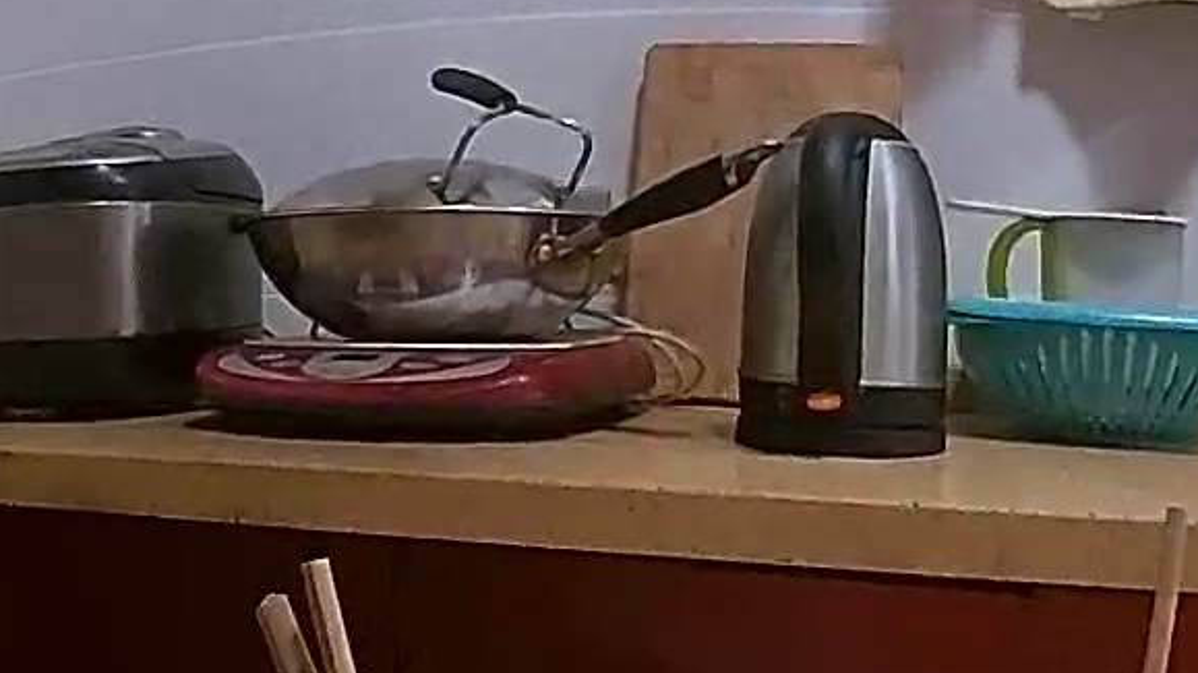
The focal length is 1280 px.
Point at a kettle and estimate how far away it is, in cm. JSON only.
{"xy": [851, 237], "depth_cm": 78.5}
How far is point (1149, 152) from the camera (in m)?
1.092
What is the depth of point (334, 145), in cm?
131.9
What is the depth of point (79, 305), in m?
0.942
